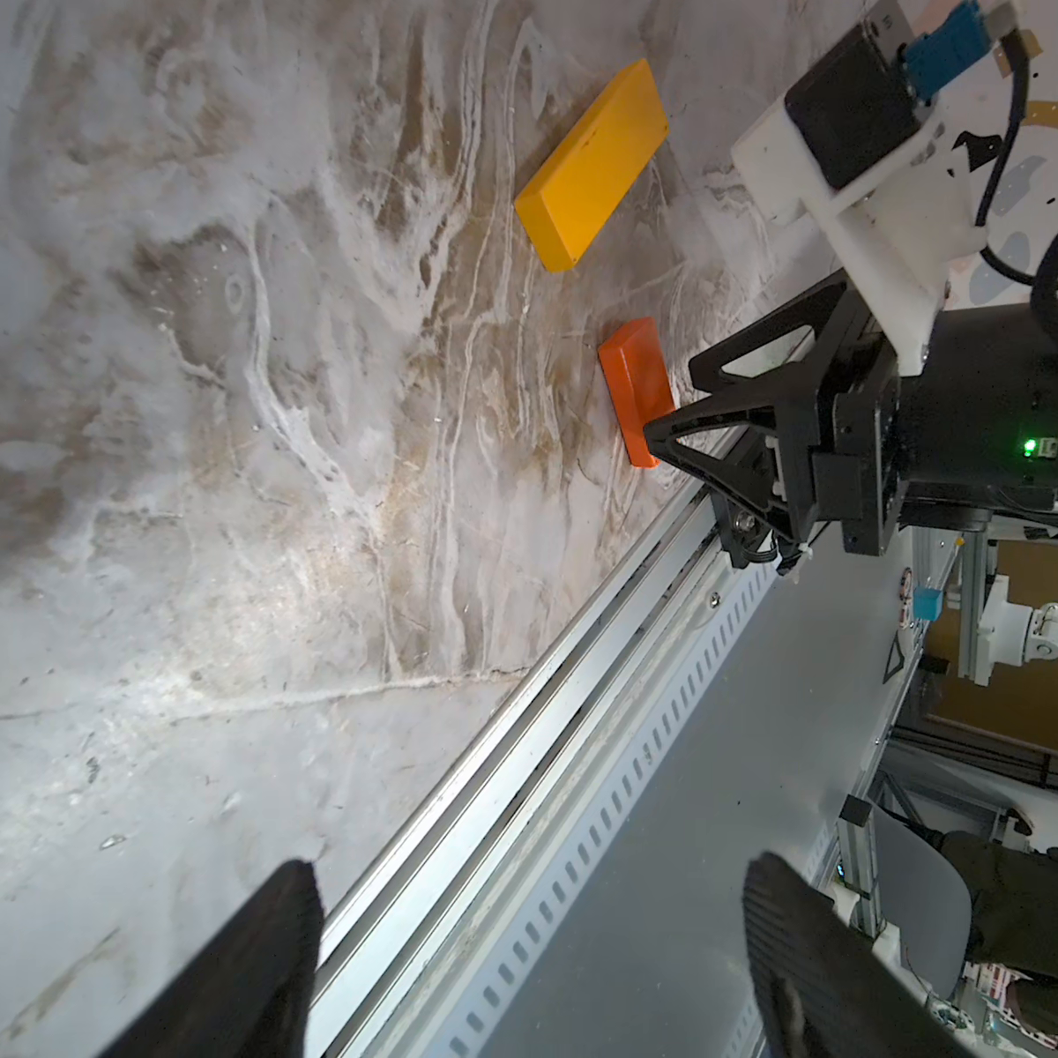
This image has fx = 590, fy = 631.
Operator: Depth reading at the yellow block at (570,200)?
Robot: 230 millimetres.
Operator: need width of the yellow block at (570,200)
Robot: 34 millimetres.
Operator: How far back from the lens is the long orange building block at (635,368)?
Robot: 274 millimetres.
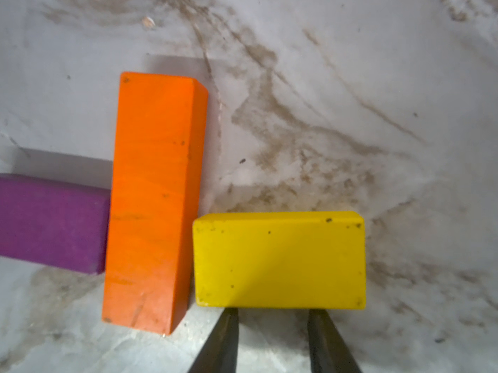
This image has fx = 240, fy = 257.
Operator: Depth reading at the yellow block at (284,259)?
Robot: 82 millimetres.
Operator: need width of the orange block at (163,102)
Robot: 31 millimetres.
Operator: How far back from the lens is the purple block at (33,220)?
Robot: 91 millimetres.
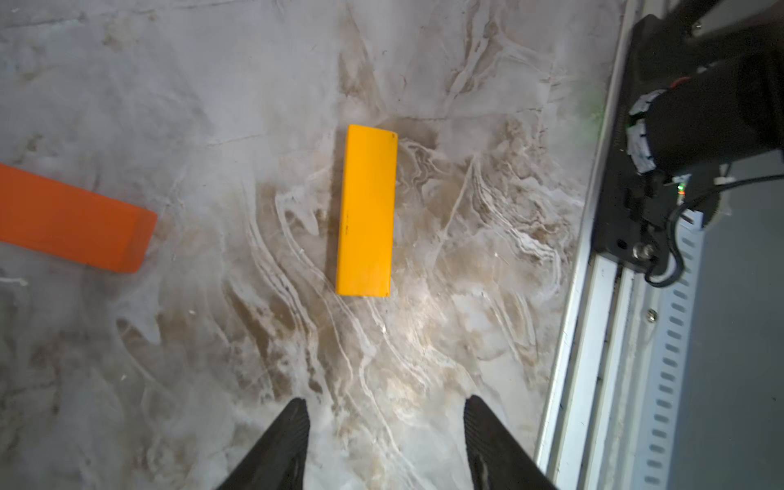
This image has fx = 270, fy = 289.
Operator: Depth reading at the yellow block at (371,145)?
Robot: 156 millimetres.
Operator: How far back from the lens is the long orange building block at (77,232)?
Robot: 120 millimetres.
